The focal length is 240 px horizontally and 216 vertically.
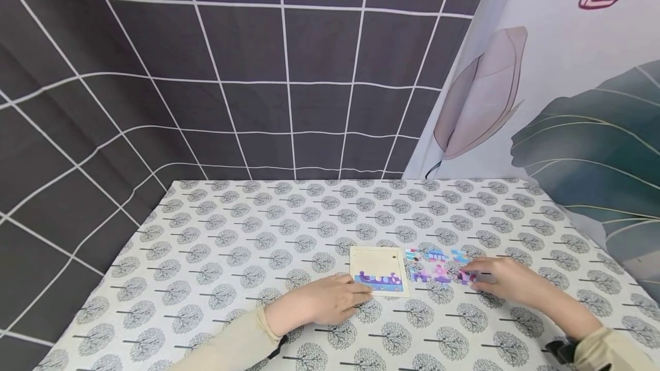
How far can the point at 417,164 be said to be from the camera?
64.0 cm

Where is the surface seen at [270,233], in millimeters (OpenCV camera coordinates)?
(-127, 121, 553)

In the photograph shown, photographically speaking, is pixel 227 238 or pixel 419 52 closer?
pixel 419 52

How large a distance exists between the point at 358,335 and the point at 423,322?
114mm

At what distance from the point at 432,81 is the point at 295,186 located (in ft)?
1.360

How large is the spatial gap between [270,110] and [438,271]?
49.8 cm

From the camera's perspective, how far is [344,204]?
61.7 cm

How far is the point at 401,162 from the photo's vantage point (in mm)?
638

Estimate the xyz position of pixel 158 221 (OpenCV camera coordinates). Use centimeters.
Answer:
(-39.6, 9.5, 56.9)

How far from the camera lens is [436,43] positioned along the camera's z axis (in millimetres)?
419

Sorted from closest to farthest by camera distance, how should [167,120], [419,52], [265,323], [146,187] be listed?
1. [265,323]
2. [419,52]
3. [167,120]
4. [146,187]

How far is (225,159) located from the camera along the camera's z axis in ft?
2.011

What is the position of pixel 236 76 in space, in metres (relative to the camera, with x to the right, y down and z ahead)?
(-0.164, -0.221, 0.442)

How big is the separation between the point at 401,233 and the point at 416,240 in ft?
0.112

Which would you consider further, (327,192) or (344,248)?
(327,192)

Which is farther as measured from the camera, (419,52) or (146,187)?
(146,187)

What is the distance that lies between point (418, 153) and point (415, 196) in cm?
12.5

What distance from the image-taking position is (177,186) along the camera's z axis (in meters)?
0.651

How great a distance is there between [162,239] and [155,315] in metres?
0.177

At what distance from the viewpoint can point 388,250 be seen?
1.693 feet

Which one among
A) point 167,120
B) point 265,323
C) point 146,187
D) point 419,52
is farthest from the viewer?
point 146,187

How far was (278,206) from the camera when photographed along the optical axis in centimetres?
61.1

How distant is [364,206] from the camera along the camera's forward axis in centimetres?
61.1
